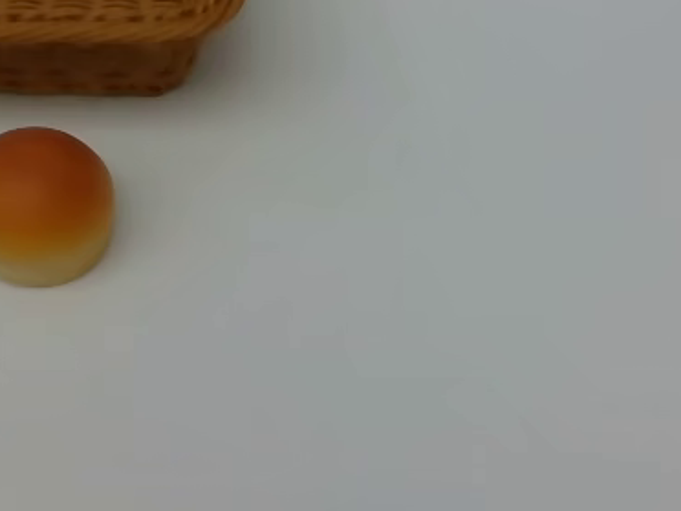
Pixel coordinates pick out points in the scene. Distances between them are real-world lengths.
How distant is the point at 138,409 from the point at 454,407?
4.83 inches

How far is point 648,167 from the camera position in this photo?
0.532m

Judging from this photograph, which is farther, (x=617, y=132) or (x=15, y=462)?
(x=617, y=132)

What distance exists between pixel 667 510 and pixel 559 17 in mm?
283

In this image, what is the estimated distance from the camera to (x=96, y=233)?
0.446m

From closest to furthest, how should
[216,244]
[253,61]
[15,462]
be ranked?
[15,462] < [216,244] < [253,61]

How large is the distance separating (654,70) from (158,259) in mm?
277

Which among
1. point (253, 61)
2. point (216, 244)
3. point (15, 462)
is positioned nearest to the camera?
point (15, 462)

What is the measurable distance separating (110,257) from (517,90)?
0.733ft

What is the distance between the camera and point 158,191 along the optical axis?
19.51 inches

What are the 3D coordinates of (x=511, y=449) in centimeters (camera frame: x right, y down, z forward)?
(6.4, 7.3, 43.0)

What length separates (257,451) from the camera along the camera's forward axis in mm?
418

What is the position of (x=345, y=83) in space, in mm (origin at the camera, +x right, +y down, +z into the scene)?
(2, -86, 552)

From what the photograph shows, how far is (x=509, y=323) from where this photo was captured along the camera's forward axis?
0.467m

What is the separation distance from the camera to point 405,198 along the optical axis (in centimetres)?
50.6

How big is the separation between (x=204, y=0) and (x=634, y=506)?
0.267 metres

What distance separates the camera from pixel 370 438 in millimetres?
426

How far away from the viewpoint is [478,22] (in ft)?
1.940

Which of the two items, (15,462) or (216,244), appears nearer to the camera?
(15,462)

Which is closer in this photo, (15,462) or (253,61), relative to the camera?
(15,462)

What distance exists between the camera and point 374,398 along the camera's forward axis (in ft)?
1.437

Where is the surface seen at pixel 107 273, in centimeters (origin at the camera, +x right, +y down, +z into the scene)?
(-9.9, 0.8, 46.3)

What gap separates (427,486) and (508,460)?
0.109ft
